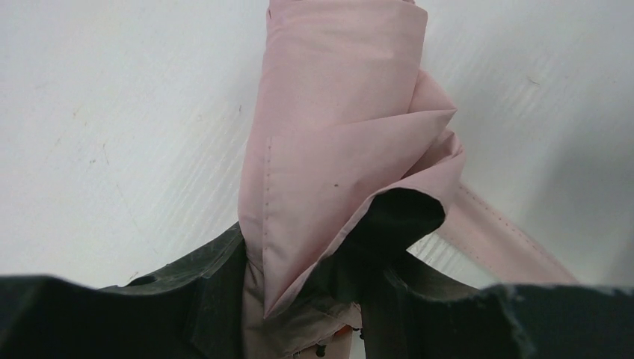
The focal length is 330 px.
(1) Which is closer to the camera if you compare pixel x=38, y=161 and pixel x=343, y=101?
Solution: Pixel x=343, y=101
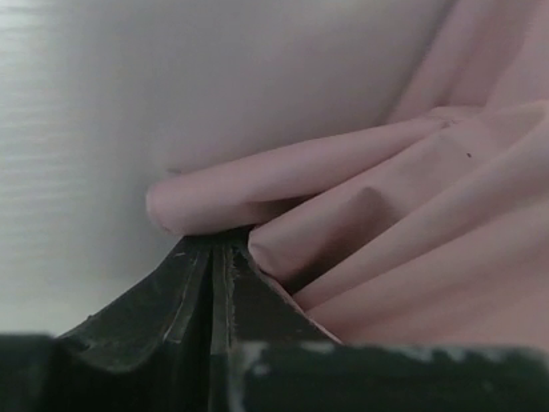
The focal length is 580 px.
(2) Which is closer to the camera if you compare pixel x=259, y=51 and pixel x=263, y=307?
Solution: Pixel x=263, y=307
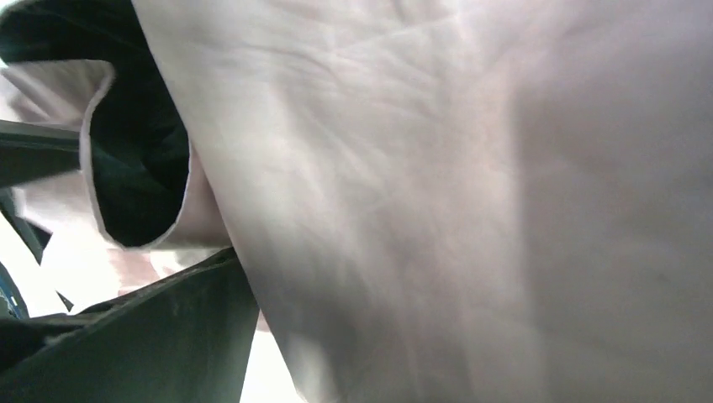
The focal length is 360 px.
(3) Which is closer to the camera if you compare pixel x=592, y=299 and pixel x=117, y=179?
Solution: Pixel x=592, y=299
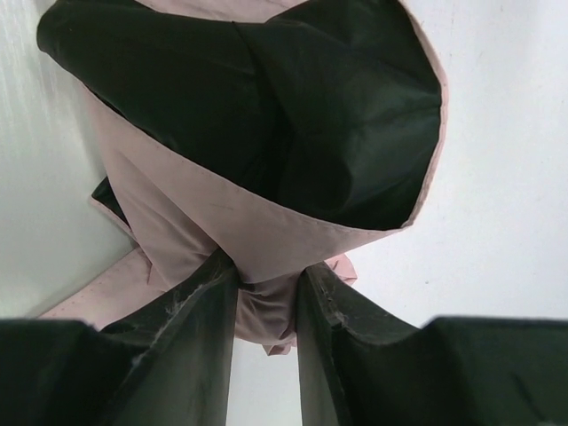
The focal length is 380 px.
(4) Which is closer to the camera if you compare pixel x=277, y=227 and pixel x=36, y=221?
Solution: Pixel x=277, y=227
